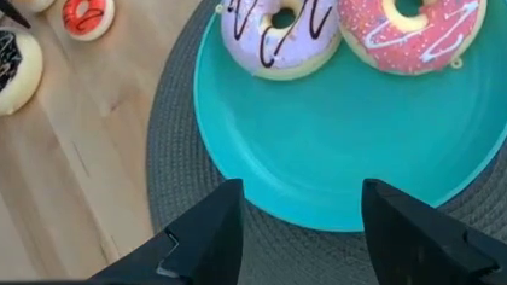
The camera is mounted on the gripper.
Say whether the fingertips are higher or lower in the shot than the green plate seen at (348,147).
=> The fingertips are lower in the shot.
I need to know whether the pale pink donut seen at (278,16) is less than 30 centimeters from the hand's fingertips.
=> yes
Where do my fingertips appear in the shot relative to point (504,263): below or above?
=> The fingertips appear above point (504,263) in the shot.
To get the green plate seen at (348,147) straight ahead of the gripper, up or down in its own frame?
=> For pointing at the green plate seen at (348,147), the required vertical shift in gripper coordinates is down.
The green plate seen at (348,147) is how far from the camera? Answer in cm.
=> The camera is 24.8 centimeters from the green plate seen at (348,147).
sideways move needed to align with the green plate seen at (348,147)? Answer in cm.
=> 3.5 centimeters to the right.
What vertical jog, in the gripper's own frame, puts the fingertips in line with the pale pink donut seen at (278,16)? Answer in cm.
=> The up/down offset of the pale pink donut seen at (278,16) from the tool axis, in the gripper's frame, is 3.6 centimeters up.
